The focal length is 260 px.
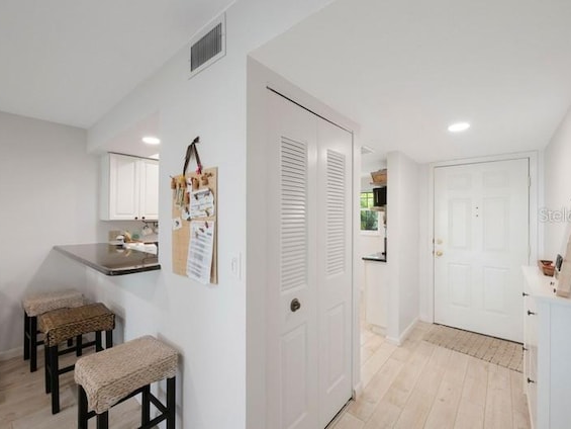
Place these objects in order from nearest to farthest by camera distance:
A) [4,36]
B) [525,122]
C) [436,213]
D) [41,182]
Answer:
[4,36] < [525,122] < [41,182] < [436,213]

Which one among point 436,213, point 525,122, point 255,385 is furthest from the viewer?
point 436,213

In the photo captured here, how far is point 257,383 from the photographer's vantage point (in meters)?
1.24

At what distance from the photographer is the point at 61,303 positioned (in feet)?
8.49

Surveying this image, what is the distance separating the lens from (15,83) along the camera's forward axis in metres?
2.12

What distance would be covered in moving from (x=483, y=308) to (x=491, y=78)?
112 inches

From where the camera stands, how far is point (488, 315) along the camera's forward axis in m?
3.09

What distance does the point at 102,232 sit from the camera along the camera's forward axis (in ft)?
10.8

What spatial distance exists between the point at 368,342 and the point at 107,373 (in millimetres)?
2559

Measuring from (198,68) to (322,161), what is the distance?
2.96 feet

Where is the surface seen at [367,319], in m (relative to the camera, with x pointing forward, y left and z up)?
(3.30, -1.04, -1.31)

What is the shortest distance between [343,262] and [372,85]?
3.91ft

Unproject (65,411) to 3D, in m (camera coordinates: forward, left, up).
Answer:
(2.01, 1.63, -1.46)

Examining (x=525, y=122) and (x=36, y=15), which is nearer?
(x=36, y=15)

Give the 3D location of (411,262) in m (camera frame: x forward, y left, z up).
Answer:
(3.35, -1.63, -0.62)

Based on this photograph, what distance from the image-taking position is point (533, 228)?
2.83 metres

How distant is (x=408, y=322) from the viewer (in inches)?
128

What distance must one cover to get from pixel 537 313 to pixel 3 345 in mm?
4410

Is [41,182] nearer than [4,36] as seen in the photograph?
No

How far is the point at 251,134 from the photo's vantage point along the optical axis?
1.22 metres

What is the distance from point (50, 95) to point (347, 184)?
262cm

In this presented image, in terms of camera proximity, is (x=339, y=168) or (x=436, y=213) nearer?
(x=339, y=168)

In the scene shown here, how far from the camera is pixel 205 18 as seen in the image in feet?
4.55
